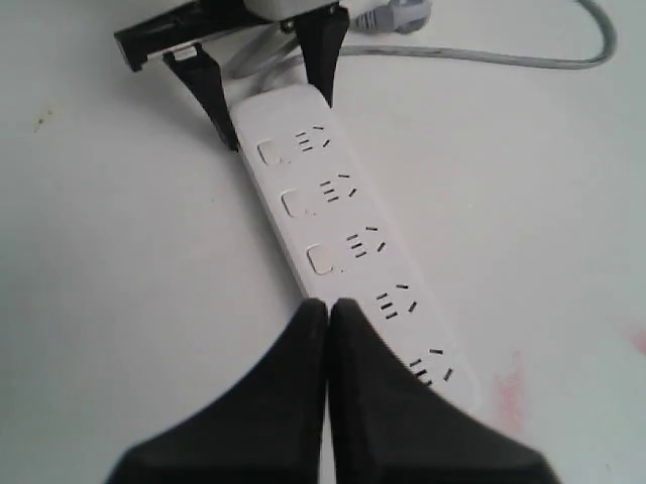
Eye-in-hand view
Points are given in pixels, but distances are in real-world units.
The spot at (81, 193) and the spot at (440, 338) are 26.3 centimetres apart.
The camera's distance to the spot at (339, 139) comes out to 35.0 centimetres.
From the camera's viewpoint, the farther of the spot at (440, 338) and the spot at (433, 183) is the spot at (433, 183).
Seen from the camera, of the spot at (412, 409) and the spot at (317, 266) the further one is the spot at (317, 266).
The spot at (81, 193) appears at a camera distance of 35.4 centimetres.
The spot at (140, 242) sits 34.1 centimetres from the camera.
